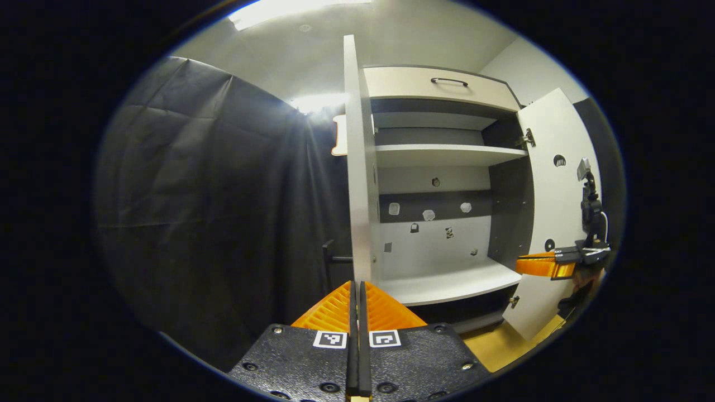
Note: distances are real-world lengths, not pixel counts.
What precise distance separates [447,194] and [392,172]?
238mm

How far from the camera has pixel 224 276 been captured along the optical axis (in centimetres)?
41.3

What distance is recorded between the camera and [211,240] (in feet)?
1.285

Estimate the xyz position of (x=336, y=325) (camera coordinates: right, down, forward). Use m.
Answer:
(-0.012, 0.076, 0.076)

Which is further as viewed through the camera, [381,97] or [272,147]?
[272,147]

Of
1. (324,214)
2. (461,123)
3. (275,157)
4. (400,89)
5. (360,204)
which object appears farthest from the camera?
(324,214)

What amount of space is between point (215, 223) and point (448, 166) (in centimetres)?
84.9

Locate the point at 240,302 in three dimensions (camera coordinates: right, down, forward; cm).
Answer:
(-43.0, 41.0, 45.2)

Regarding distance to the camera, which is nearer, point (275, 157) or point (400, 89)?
point (400, 89)

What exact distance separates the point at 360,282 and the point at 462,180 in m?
0.662

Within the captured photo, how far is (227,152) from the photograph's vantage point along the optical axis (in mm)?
452

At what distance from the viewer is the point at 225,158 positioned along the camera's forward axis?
0.449 metres

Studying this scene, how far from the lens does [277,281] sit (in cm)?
70.0

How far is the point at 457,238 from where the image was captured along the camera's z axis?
0.632 m

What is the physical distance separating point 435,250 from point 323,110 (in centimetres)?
107.4

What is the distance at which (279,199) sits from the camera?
2.504 ft

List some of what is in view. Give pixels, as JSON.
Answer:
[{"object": "shoe cabinet", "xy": [441, 167]}]

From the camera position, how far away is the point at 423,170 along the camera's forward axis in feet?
2.110
